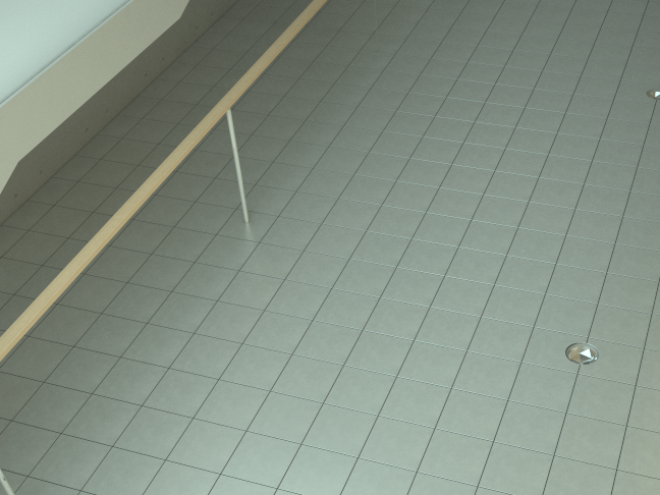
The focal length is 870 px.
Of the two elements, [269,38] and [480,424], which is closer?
[480,424]

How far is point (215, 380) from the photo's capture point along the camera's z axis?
497cm

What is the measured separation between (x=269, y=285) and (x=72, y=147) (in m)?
2.36

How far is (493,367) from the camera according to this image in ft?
16.1

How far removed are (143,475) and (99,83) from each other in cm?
196

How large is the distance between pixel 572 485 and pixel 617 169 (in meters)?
3.03

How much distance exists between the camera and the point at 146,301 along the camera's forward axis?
5.61 m

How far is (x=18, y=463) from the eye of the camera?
14.9 ft

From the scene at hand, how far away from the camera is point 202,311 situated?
5.50m

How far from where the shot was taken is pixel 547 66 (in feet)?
25.8

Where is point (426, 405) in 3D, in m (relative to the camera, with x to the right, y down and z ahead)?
(0.53, 0.85, 4.69)

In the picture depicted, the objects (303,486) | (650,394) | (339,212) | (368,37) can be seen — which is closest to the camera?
(303,486)

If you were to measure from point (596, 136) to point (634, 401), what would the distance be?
2825 mm

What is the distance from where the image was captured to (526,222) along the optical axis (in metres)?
6.05

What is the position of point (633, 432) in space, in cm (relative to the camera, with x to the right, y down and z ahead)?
(160, 94, 442)

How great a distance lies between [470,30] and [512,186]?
8.49 ft

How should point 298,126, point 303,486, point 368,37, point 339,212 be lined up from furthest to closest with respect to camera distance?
1. point 368,37
2. point 298,126
3. point 339,212
4. point 303,486

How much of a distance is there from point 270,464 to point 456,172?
3003mm

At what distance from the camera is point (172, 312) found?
551 cm

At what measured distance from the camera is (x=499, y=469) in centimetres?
428

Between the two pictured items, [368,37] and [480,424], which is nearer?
[480,424]

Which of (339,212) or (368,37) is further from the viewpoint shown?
(368,37)

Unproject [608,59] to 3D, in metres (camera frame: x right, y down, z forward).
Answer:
(2.37, -1.54, 7.90)
